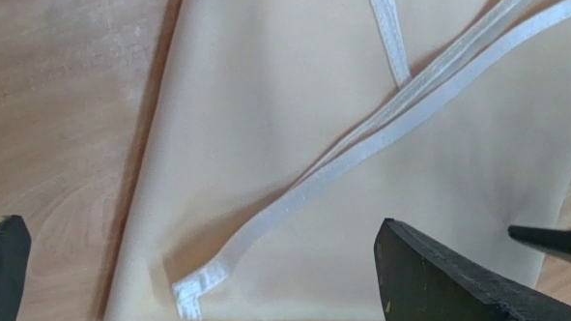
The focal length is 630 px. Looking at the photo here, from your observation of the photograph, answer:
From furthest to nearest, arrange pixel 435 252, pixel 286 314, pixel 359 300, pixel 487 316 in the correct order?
1. pixel 359 300
2. pixel 286 314
3. pixel 435 252
4. pixel 487 316

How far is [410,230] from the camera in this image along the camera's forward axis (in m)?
0.138

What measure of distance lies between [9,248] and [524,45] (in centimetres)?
26.1

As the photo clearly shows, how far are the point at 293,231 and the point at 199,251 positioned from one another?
43 mm

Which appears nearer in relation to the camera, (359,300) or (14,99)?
(14,99)

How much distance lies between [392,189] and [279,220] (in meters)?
0.059

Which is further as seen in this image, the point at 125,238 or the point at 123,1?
the point at 125,238

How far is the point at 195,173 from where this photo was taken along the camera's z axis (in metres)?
0.235

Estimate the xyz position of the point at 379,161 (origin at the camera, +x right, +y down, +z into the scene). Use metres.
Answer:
(0.040, 0.001, 0.282)

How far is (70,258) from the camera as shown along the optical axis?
0.707ft

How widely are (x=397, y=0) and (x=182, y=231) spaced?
12.8 centimetres

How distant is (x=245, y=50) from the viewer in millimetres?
233

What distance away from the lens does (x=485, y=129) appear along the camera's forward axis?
31.2 centimetres

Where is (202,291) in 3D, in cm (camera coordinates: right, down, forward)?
(-3.4, 5.2, 25.0)

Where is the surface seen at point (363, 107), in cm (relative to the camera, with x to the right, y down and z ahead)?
(3.2, -2.2, 26.9)

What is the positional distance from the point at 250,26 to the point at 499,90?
139 mm

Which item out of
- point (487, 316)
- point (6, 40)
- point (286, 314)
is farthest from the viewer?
point (286, 314)

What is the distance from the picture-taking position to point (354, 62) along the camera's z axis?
26.1cm

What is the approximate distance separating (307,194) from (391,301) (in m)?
0.126

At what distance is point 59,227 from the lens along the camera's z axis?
0.691 feet

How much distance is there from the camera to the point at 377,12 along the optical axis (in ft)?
0.854

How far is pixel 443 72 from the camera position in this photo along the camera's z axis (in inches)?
11.34

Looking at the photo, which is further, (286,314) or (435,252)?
(286,314)
